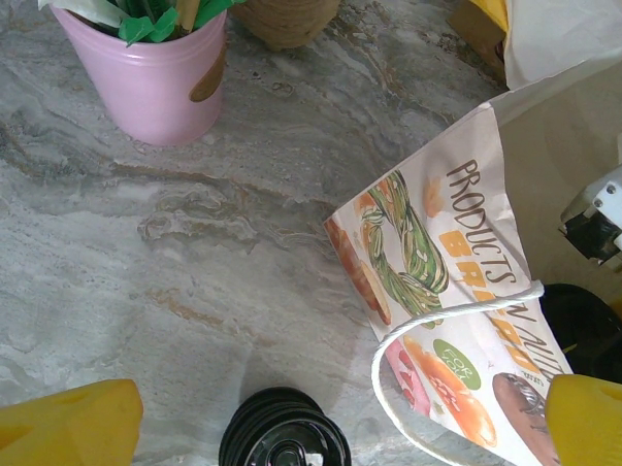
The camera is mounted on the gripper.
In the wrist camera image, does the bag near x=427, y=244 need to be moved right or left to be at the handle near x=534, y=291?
right

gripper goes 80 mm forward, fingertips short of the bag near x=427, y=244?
yep

